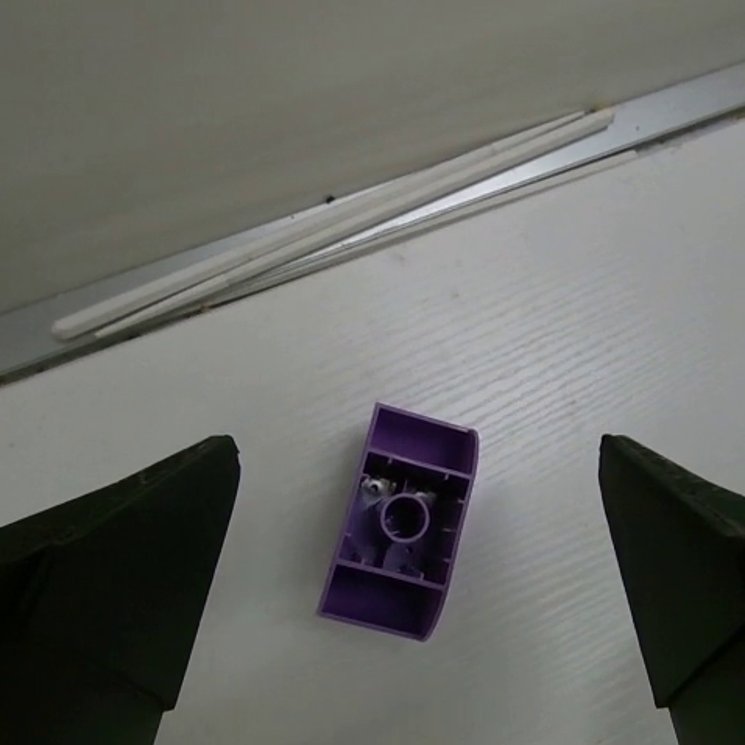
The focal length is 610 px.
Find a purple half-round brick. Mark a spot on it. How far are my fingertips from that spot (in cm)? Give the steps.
Where the fingertips would meet: at (413, 449), depth ≈ 14.9 cm
Purple half-round brick: at (399, 533), depth ≈ 17.9 cm
Ahead = object depth - fingertip depth = 17.9 - 14.9 = 3.0 cm
Right of the fingertips ≈ -0.5 cm
Down from the fingertips ≈ 2.8 cm
Total distance = √(ahead² + right² + down²) = √(3.0² + (-0.5)² + 2.8²) = 4.1 cm
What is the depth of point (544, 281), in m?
0.229
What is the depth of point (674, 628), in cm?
10.4
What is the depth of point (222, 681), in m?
0.181
